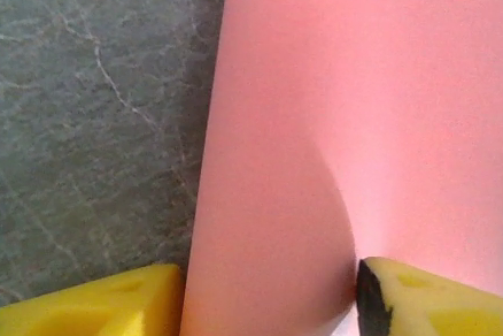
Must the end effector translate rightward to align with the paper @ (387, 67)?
Yep

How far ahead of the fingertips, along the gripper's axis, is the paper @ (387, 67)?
0.024 m

